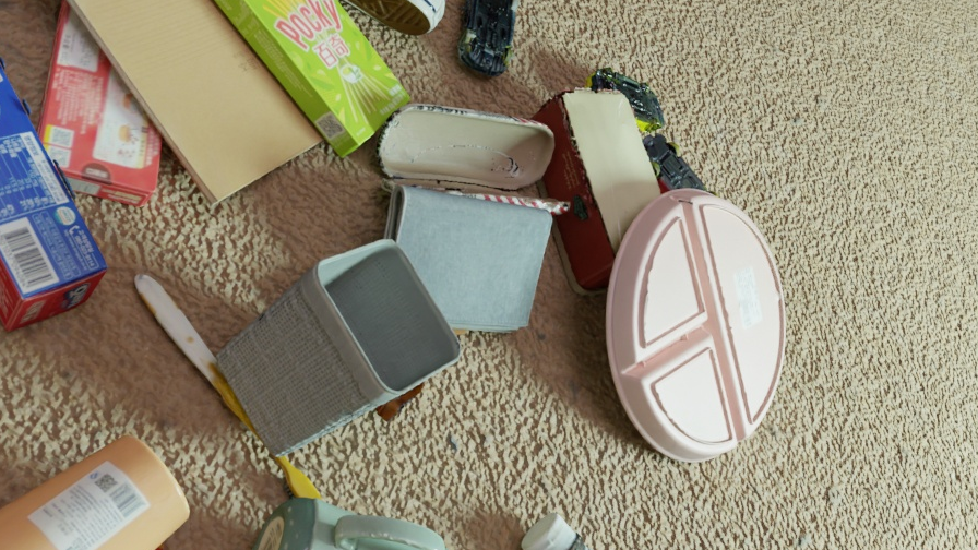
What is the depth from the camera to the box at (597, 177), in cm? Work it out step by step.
Opposite edges: (555, 95), (604, 289)
True size across the line of sight ≈ 17.2 cm
Size in pixels = √((604 − 555)² + (289 − 95)²) = 200 px
Focal length ≈ 1000 px
Distance = focal length × true size / size in pixels = 1000 × 17.2 / 200 = 86.0 cm
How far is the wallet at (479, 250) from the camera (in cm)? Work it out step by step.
Opposite edges: (384, 236), (542, 266)
True size across the line of sight ≈ 11.9 cm
Size in pixels = √((542 − 384)² + (266 − 236)²) = 161 px
Distance = focal length × true size / size in pixels = 1000 × 11.9 / 161 = 73.9 cm
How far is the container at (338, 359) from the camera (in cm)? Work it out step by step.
Opposite edges: (240, 404), (426, 288)
True size across the line of sight ≈ 13.7 cm
Size in pixels = √((426 − 240)² + (404 − 288)²) = 219 px
Distance = focal length × true size / size in pixels = 1000 × 13.7 / 219 = 62.6 cm
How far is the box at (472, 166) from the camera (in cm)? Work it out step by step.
Opposite edges: (382, 172), (570, 203)
True size across the line of sight ≈ 15.1 cm
Size in pixels = √((570 − 382)² + (203 − 172)²) = 191 px
Distance = focal length × true size / size in pixels = 1000 × 15.1 / 191 = 79.1 cm
